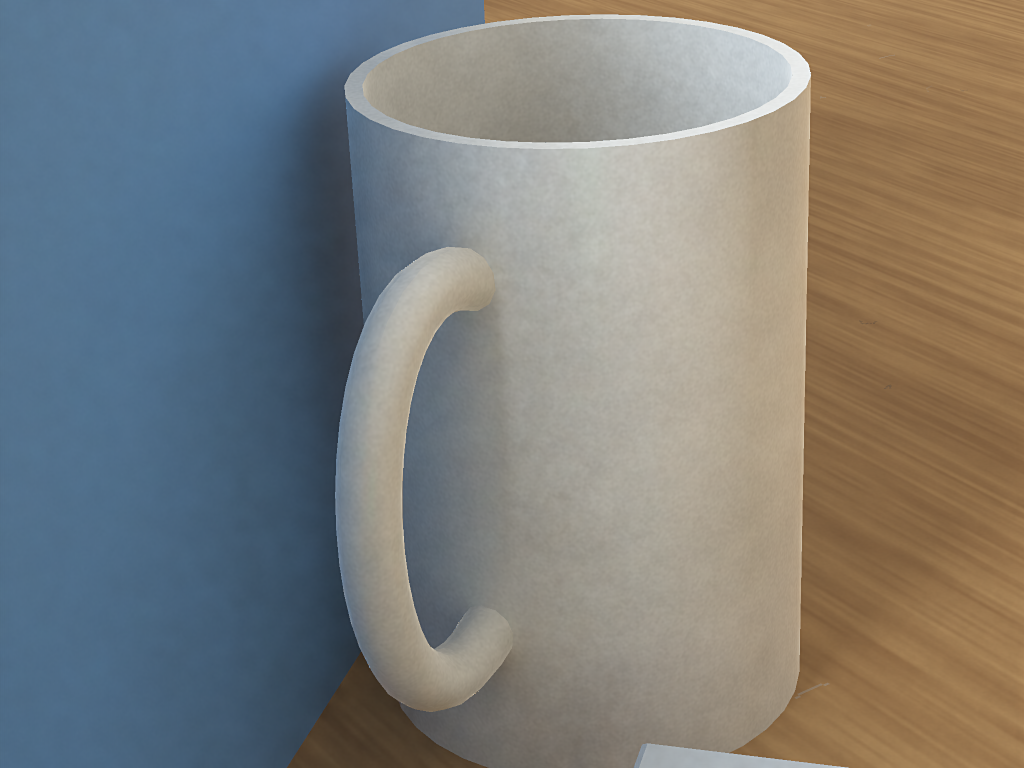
Okay, the mug at (578, 385) versus pixel (24, 169): which one's closer to the camera?
Pixel (24, 169).
Okay, pixel (40, 341) versus pixel (490, 228): which one's closer to the camera?
Pixel (40, 341).
Okay, pixel (712, 510) versus pixel (1020, 431): which one's closer to the camera?
Pixel (712, 510).
Okay, pixel (719, 403) versus pixel (984, 233): which one's closer to the camera?
Pixel (719, 403).
Estimate, in the real 3D scene, the distance from pixel (712, 510) to the mug at (578, 385).
Around 1.3 in.
